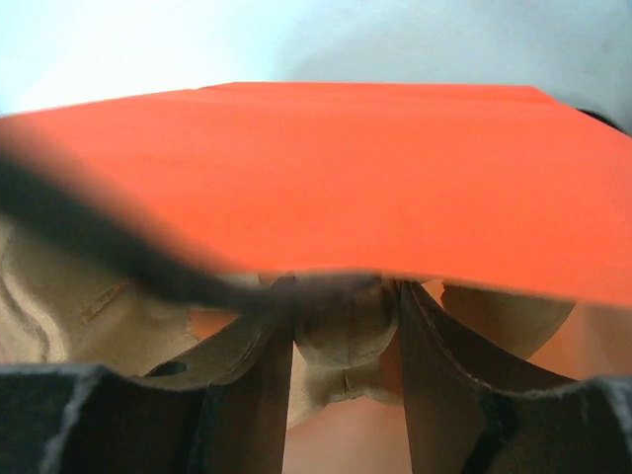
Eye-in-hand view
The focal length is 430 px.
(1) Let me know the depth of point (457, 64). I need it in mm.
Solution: Point (457, 64) sits about 360 mm away.
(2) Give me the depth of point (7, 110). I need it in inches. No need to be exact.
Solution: That's 15 in.
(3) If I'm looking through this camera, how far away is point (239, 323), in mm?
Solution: Its depth is about 102 mm.
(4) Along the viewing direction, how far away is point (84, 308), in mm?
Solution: Its depth is about 143 mm.
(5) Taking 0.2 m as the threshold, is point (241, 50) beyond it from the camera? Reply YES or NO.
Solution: YES
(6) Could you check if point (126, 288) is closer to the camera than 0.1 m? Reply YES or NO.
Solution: NO
